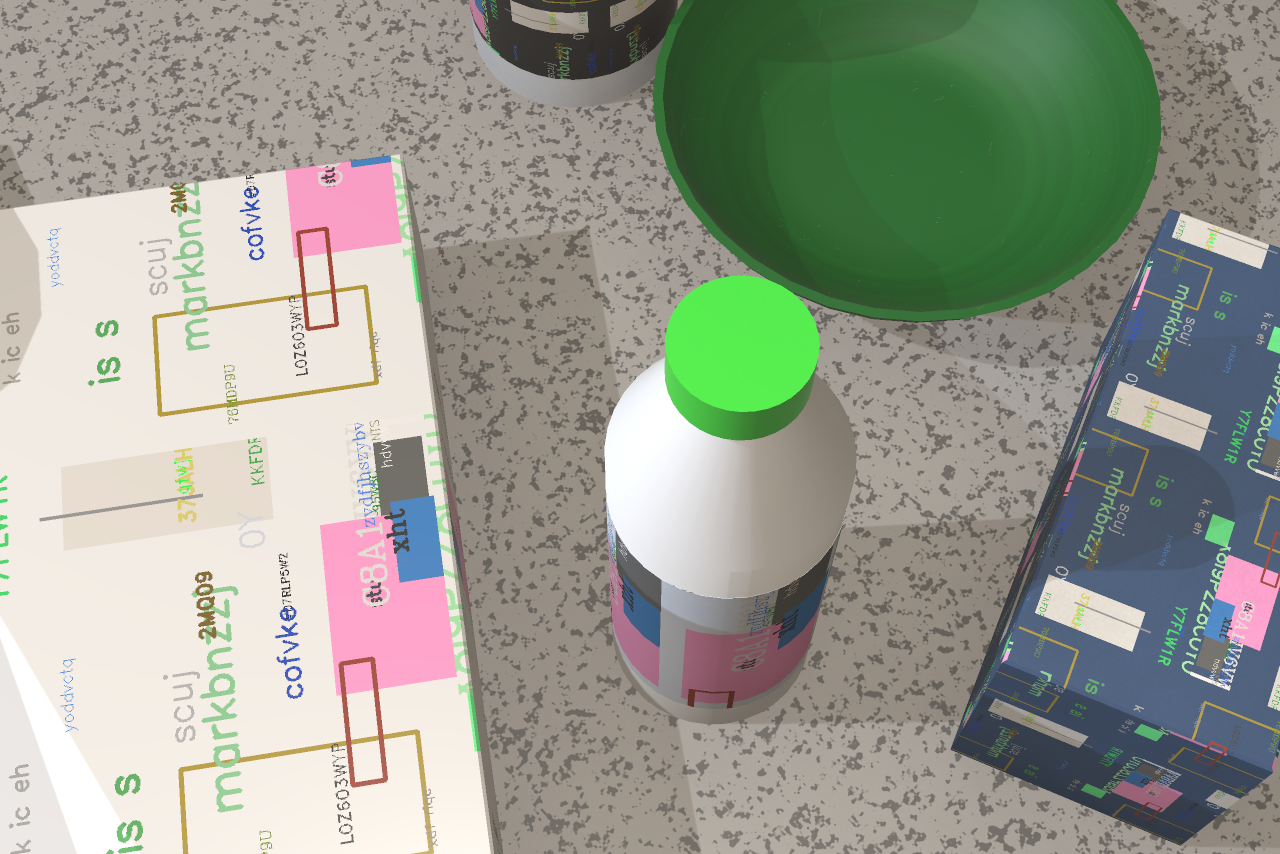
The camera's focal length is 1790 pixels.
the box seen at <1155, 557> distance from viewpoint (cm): 43
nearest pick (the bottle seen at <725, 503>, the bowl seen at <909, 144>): bottle
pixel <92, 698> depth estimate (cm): 44
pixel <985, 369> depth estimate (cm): 54
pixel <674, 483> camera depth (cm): 37
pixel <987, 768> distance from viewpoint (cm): 49
